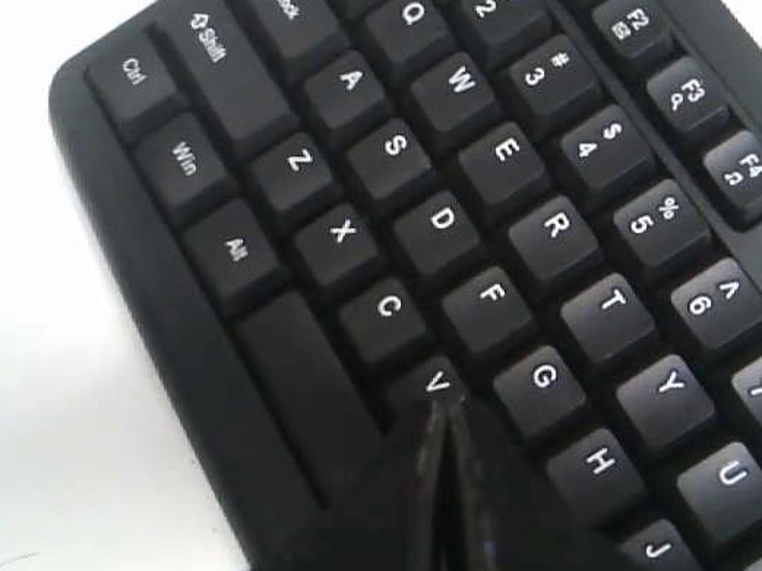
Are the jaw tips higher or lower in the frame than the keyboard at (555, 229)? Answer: lower
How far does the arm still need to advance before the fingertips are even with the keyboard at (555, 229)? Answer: 3.9 cm
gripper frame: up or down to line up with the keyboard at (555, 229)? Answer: up
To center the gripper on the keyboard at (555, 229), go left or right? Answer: right
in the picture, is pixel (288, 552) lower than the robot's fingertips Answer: yes
